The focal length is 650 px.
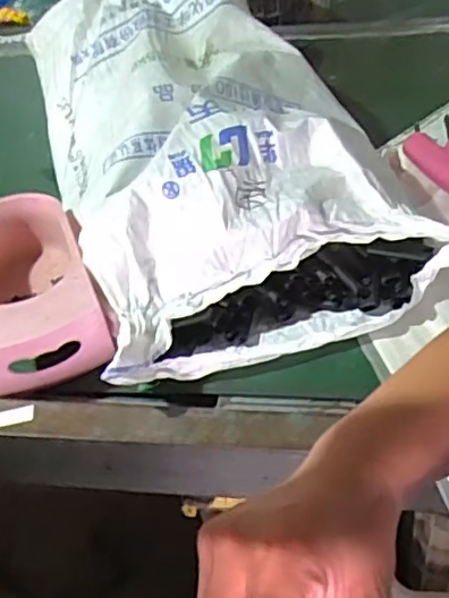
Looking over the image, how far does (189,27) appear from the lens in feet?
3.91

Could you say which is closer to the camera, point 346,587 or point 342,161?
point 346,587

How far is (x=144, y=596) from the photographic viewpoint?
55.49 inches

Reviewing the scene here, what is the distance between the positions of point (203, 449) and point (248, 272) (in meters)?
0.21

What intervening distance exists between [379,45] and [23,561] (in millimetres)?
1768

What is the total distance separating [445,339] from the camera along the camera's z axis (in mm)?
380

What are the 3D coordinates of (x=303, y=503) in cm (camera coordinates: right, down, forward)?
(3.3, 8.5, 27.2)

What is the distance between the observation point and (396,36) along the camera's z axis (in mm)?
1975

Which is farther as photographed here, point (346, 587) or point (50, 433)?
point (50, 433)

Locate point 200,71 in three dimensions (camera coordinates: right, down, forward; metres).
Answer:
(-0.042, -0.391, 1.098)

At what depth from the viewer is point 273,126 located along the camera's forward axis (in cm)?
84.8

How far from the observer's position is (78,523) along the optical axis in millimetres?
1634

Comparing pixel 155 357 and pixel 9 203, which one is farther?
pixel 9 203

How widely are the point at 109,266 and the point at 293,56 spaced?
0.65 m

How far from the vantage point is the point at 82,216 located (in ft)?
2.91

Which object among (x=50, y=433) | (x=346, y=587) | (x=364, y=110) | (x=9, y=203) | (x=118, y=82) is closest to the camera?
(x=346, y=587)

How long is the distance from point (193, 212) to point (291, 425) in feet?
0.88

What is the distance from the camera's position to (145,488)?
2.439 feet

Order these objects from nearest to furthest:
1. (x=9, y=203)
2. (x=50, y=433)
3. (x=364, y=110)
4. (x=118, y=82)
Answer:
(x=50, y=433) < (x=9, y=203) < (x=118, y=82) < (x=364, y=110)

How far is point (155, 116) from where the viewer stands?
950mm

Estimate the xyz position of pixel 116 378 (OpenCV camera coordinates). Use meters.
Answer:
(-0.110, 0.081, 0.661)

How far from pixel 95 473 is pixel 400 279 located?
0.43 metres

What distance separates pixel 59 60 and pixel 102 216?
1.738 feet
